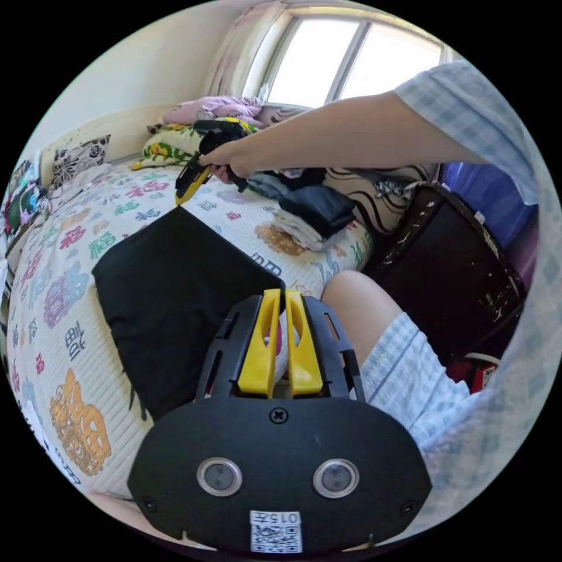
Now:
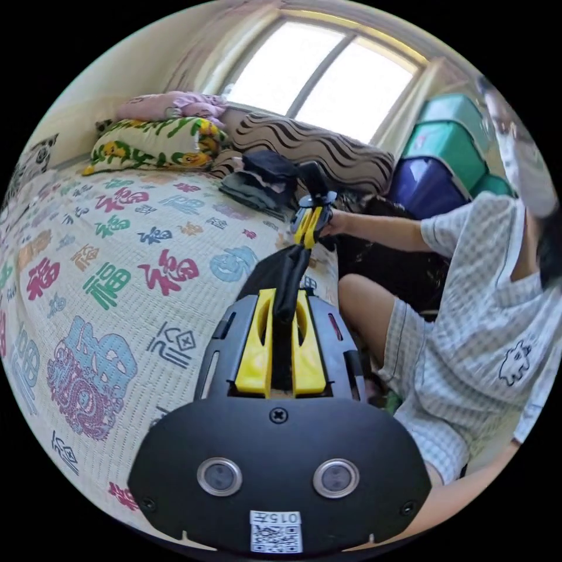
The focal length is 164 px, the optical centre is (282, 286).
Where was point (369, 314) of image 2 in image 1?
[347, 332]
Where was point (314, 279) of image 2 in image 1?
[281, 267]
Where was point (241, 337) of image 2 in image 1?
moved
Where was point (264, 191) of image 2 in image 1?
[277, 178]
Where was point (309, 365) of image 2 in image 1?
moved
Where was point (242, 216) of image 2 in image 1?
[241, 201]
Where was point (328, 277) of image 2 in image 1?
[310, 269]
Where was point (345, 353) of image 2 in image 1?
on the gripper
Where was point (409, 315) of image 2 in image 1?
[413, 354]
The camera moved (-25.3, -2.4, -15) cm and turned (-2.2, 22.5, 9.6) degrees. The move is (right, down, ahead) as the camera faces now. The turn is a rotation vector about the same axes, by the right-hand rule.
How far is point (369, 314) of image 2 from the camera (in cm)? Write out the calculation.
Same point in image 1: (347, 332)
Lens distortion: too large to triangulate
Depth ≈ 46.3 cm
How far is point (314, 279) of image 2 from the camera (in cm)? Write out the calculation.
Same point in image 1: (281, 267)
Lens distortion: small
Corrected for the turn = (281, 267) rotated by (2.2, -22.5, -9.6) degrees = (209, 265)
Parallax in x = 209 − 314 = -105 px
Pixels from centre = 209 − 282 = -73 px
Depth = (focal length × move right − pixels from centre × move ahead) ÷ parallax = (164 × (-25.3) − (-73) × (-15)) ÷ (-105) = (-4149.2 − 1095) ÷ (-105) = -5244.2 ÷ (-105) = 49.9 cm
